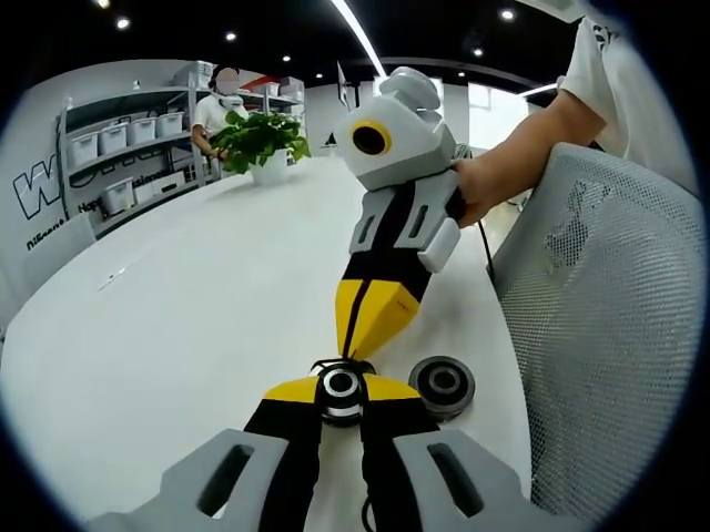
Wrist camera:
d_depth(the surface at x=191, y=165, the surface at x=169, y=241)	1.718 m
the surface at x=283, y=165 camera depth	0.776 m
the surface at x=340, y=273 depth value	0.261 m
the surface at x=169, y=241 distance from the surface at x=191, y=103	2.366 m
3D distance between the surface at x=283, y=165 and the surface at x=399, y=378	0.831 m
